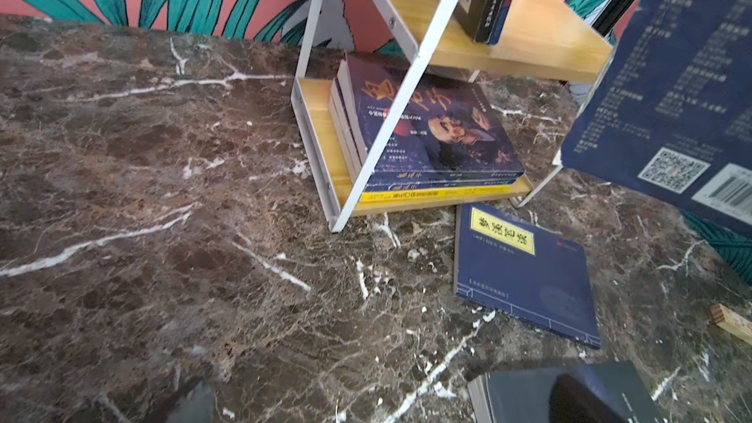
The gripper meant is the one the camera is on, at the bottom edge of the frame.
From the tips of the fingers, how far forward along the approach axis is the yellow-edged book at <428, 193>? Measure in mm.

291 mm

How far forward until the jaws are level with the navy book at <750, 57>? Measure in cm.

10.4 cm

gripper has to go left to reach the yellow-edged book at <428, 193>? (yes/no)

No

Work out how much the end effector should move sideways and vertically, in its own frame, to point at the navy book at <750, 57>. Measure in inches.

Right: 6.8 in; up: 2.7 in

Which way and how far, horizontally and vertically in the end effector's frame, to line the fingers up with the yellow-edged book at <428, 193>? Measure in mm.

Right: 62 mm; down: 87 mm

